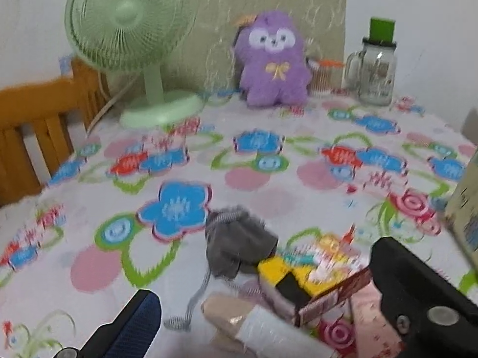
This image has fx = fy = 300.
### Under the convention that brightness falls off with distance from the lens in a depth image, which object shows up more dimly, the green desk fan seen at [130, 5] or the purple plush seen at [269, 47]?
the purple plush

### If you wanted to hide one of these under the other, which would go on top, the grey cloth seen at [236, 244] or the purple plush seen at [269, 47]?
the purple plush

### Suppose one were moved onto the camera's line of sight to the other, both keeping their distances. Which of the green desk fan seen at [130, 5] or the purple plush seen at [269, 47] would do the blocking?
the green desk fan

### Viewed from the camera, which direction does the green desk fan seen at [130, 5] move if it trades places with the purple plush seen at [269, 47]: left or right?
right

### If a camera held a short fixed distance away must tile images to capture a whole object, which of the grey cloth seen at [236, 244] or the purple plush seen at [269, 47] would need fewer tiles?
the grey cloth

